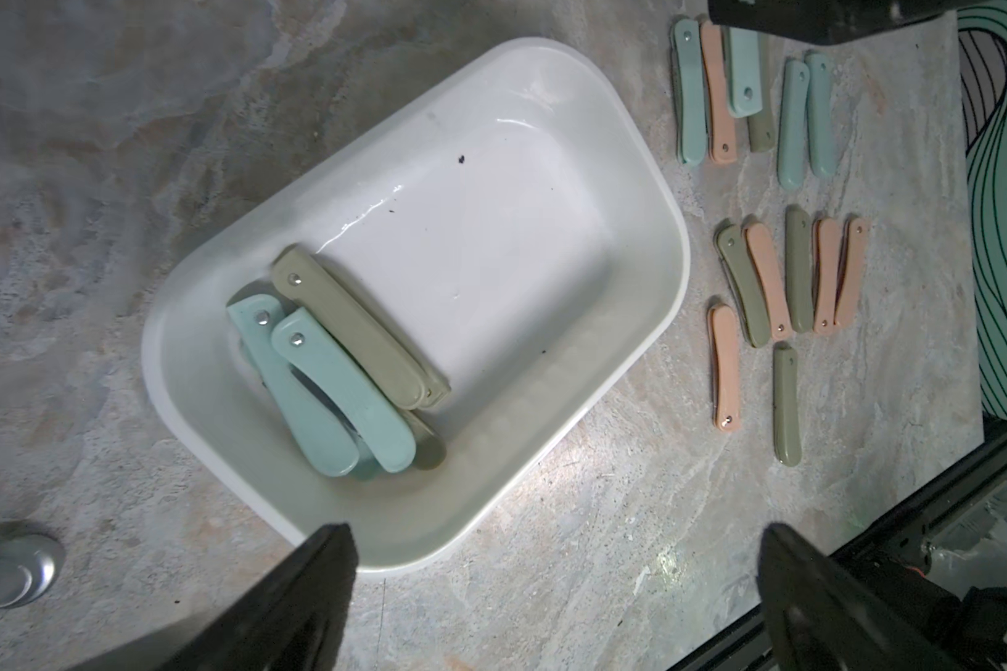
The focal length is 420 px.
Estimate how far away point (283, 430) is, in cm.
22.6
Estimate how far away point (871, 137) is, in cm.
39.5
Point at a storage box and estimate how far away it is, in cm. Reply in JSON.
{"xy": [512, 218], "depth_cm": 26.6}
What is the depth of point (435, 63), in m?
0.246
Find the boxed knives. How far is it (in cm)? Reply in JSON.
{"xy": [357, 329], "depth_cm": 22.0}
